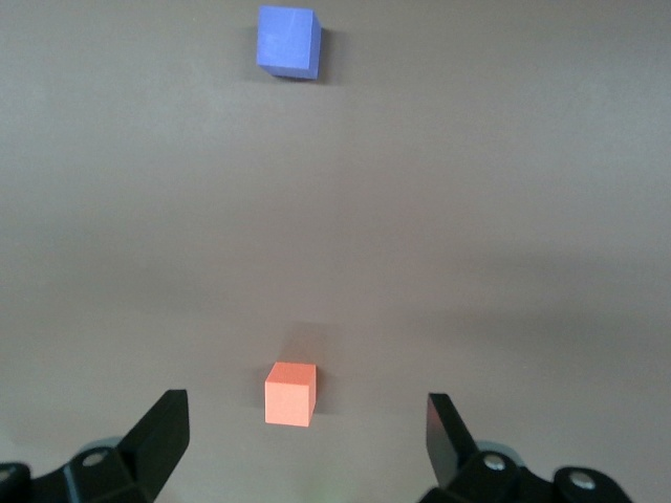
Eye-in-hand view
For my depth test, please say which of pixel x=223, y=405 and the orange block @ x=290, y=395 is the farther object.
Pixel x=223, y=405
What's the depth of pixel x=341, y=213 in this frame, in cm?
Around 53.7 cm
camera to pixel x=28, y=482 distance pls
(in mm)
Around 102 mm
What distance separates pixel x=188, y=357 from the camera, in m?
Around 0.612 m
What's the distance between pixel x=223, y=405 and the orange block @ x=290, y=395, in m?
Around 0.147 m
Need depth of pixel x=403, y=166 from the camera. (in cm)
Around 51.6 cm
